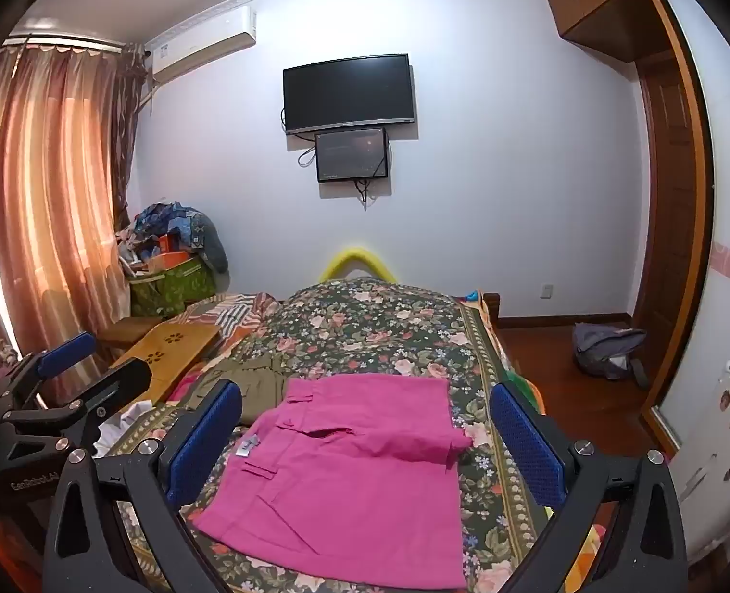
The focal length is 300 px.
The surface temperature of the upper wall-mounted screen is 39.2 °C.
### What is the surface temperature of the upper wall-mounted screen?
The upper wall-mounted screen has a surface temperature of 39.2 °C.

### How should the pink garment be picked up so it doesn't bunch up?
Grip it at two corners of the same edge and lift slowly so the fabric hangs flat.

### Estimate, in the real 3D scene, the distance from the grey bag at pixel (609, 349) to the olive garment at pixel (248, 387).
62.8 inches

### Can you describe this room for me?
It is a bedroom with pale walls, a bed under a floral cover, and clothing laid out on top. Two dark screens and an air conditioner are mounted on the walls, and orange-toned curtains hang on the left. A dark wooden door and a grey bag on the floor are on the right.

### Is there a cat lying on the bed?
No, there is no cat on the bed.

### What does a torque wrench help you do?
It helps you tighten a bolt or nut to a specific torque.

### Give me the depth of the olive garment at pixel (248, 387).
22.2 inches

